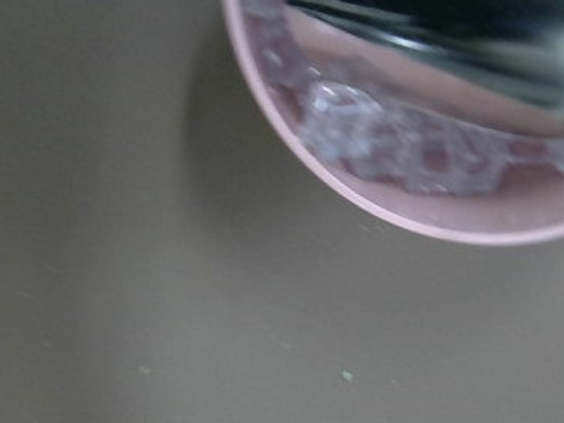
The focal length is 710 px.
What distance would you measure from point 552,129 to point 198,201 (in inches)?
6.22

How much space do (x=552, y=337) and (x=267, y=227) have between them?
0.157 m

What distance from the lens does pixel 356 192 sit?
25.9 cm

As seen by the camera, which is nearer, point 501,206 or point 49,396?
point 501,206

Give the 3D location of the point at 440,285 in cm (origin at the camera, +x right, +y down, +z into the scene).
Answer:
(7.8, 3.7, 34.6)

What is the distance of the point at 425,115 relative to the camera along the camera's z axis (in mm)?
284

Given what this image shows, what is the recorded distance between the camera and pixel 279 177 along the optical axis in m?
0.334

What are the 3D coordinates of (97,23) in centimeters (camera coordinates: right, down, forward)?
(-8.2, -8.3, 32.1)

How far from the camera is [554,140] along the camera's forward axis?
280mm

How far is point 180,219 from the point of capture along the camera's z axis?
330mm

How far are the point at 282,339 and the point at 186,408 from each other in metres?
0.056

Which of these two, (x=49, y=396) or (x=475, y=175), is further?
(x=49, y=396)

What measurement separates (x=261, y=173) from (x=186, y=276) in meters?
0.059

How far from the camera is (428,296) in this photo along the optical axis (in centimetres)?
34.6

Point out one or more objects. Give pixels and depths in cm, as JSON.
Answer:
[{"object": "pink bowl", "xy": [494, 222], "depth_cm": 26.4}]

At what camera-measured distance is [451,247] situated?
0.347 m

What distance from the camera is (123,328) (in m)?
0.331

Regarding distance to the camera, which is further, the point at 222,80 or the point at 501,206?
the point at 222,80
